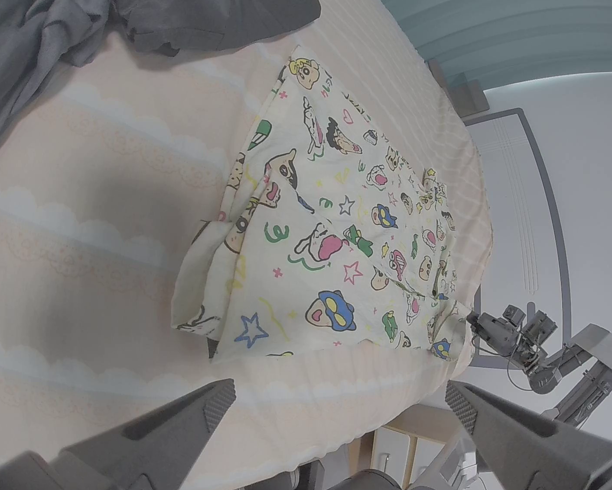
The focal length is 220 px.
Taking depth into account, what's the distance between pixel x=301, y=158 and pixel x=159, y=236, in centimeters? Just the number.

14.6

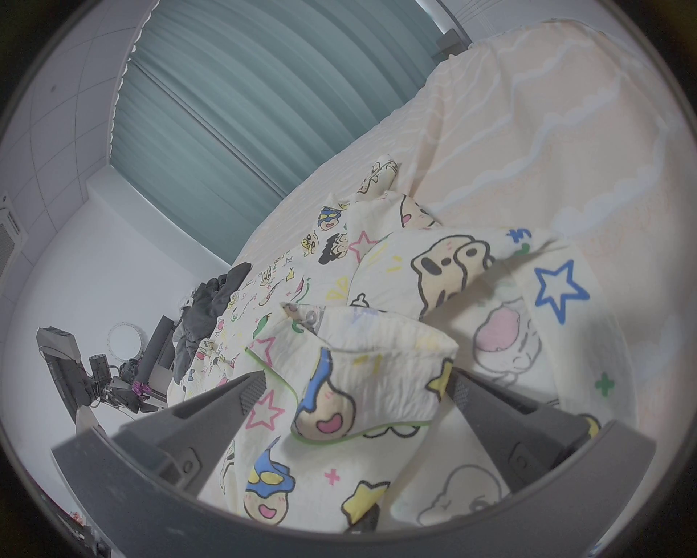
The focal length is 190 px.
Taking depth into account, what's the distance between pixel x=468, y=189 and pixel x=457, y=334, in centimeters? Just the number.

12.2

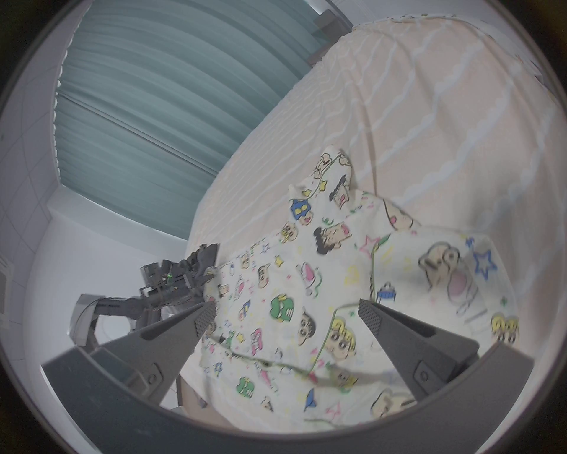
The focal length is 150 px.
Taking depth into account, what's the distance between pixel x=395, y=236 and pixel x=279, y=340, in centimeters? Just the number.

22.9

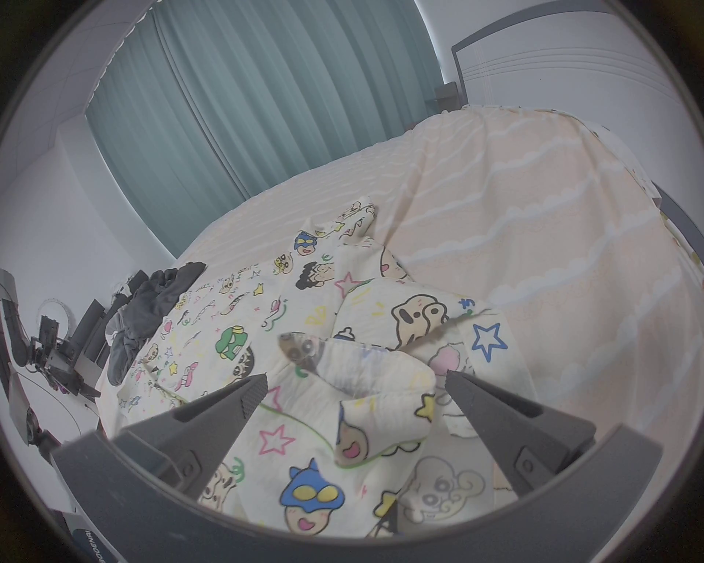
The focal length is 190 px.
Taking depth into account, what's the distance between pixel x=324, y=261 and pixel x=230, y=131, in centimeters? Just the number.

171.5

